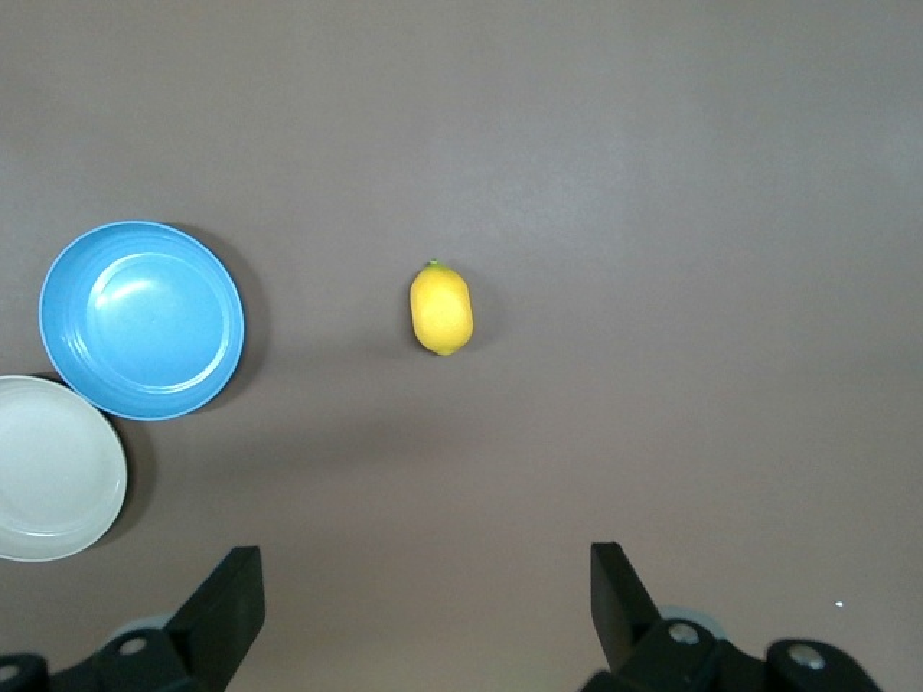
**If this photo were placed immediately to the left of another photo, would the blue plate seen at <142, 320> be closer to the join than to this photo's outer edge?**
No.

**Is the pixel column number of the beige plate seen at <51, 469> higher than that of the image's centre column?**
No.

